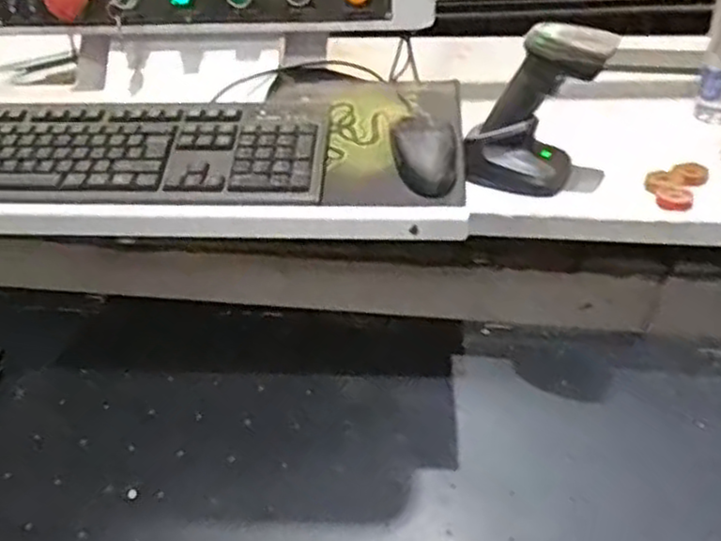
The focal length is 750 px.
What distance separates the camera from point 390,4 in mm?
823

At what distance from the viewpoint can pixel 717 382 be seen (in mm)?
763

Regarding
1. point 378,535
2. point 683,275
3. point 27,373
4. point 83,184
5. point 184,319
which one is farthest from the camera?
point 683,275

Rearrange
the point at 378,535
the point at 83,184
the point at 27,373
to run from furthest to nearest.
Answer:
the point at 27,373, the point at 83,184, the point at 378,535

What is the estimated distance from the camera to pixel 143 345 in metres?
0.824

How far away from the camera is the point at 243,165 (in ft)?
2.350

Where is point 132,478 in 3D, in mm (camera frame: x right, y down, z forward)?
(-202, 185, 661)

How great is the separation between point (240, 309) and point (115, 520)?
30.9cm

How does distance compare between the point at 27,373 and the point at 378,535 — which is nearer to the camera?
the point at 378,535

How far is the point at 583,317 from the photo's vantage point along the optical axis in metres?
1.163

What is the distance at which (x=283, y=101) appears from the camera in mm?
817

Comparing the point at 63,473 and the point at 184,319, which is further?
the point at 184,319

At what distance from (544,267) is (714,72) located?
36.6 centimetres

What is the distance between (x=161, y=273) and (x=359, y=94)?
50.6 cm

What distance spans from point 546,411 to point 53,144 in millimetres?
550

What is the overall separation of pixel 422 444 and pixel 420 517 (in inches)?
3.23

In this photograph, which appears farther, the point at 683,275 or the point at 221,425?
the point at 683,275

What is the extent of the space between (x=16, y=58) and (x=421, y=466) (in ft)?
2.682

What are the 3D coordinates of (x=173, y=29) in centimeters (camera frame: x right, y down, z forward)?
(-20.9, -26.9, 83.3)

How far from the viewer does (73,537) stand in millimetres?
607

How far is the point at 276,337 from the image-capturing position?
2.818 feet

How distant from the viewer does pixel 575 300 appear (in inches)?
45.83

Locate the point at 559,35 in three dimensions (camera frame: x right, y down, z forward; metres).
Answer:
(0.202, -0.239, 0.778)
